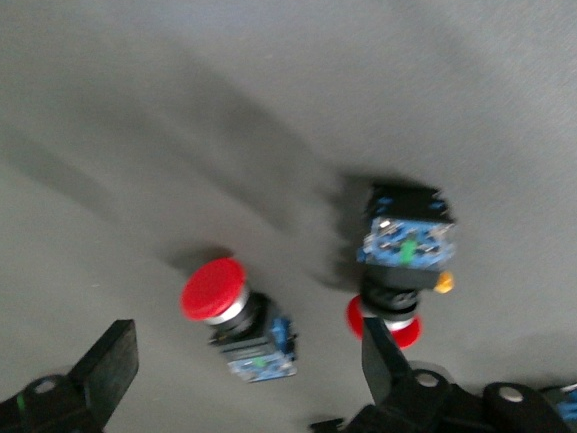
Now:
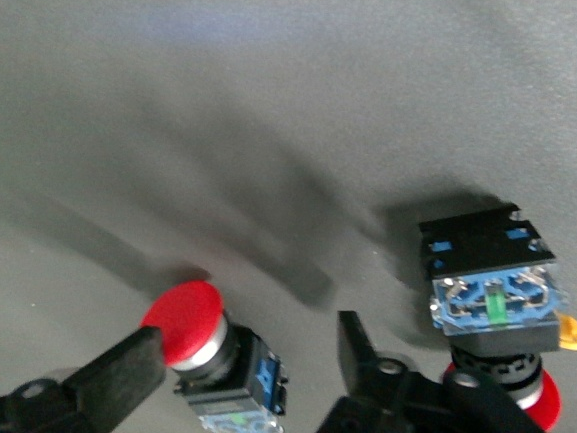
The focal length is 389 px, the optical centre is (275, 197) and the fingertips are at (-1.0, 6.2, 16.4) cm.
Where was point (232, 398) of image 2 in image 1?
[254, 346]
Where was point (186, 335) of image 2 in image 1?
[216, 300]
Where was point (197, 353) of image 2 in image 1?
[225, 311]
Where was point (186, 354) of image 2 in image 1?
[217, 313]
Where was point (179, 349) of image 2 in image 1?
[211, 310]
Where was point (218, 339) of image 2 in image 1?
[242, 301]
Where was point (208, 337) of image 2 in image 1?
[234, 300]
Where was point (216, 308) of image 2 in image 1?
[239, 278]
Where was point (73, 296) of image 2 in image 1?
[127, 276]
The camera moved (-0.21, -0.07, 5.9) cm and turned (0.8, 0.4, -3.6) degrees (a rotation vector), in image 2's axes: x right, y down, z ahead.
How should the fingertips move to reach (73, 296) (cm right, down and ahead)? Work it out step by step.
Match in image 1: (127, 276)
Lens distortion: small
Without the rotation = (127, 276) rotated by (-0.8, -0.4, 3.6) degrees = (119, 272)
Shift in x = 119 − 73 = 46 px
Pixels from centre = 119 − 275 = -156 px
Depth = (focal length × move right − pixels from centre × move ahead) ÷ shift = (389 × (-0.21) − (-156) × 5.9) ÷ 46 = (-81.69 − (-920.4)) ÷ 46 = 838.71 ÷ 46 = 18.2 cm
Right of the camera = (x − centre x) × depth ÷ focal length = (73 − 275) × 18.2 ÷ 389 = -9.5 cm
Down from the camera = (y − centre y) × depth ÷ focal length = (296 − 197) × 18.2 ÷ 389 = 4.6 cm
Offset = (right, down, depth) − fingertips = (-9.5, 4.6, 18.2) − (-1.0, 6.2, 16.4) = (-8.5, -1.6, 1.8) cm
Between the fingers? no
